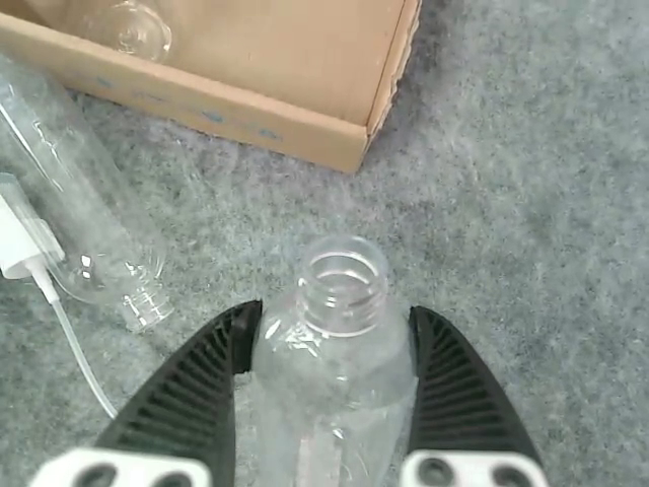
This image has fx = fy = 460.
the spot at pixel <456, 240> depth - 8.6 inches
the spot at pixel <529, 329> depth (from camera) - 8.4 inches
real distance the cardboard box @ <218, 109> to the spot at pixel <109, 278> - 3.7 inches
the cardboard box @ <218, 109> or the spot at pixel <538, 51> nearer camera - The cardboard box @ <218, 109>
